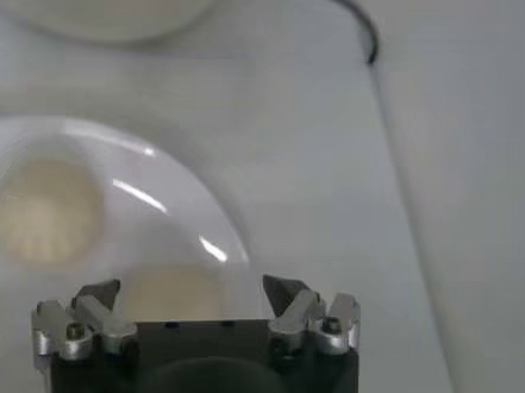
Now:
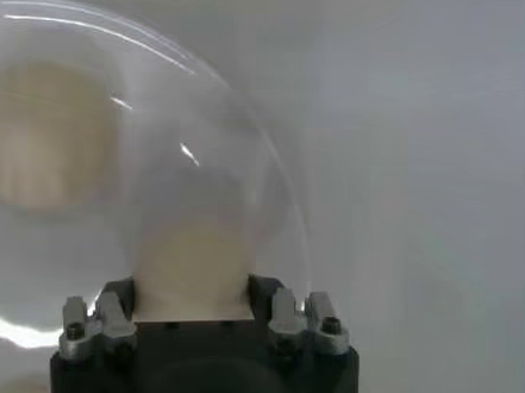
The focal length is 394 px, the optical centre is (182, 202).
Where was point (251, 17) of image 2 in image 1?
[191, 117]
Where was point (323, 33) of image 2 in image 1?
[243, 124]
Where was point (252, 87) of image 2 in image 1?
[199, 165]
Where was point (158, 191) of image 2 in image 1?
[140, 247]
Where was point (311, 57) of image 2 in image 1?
[238, 140]
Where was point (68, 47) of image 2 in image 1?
[63, 148]
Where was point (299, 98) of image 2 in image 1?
[234, 169]
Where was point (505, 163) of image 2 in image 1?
[390, 200]
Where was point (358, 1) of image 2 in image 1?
[264, 100]
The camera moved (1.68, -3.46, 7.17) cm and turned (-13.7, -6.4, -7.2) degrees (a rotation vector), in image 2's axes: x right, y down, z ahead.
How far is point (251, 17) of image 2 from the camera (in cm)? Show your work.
In image 1: (191, 117)
Lens distortion: small
Without the rotation = (191, 117) rotated by (13.7, 6.4, 7.2) degrees = (256, 14)
Shift in x = 256 − 251 = 5 px, too small to triangulate
Depth by eye ≈ 26.3 cm
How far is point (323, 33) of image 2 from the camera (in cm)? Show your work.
In image 1: (243, 124)
Lens distortion: small
Without the rotation = (243, 124) rotated by (13.7, 6.4, 7.2) degrees = (313, 28)
Shift in x = 313 − 323 = -10 px
Pixels from centre = 313 − 182 = 131 px
Depth = (focal length × move right − pixels from centre × move ahead) ÷ shift = (394 × 1.68 − 131 × 7.17) ÷ (-10) = (661.92 − 939.27) ÷ (-10) = -277.35 ÷ (-10) = 27.7 cm
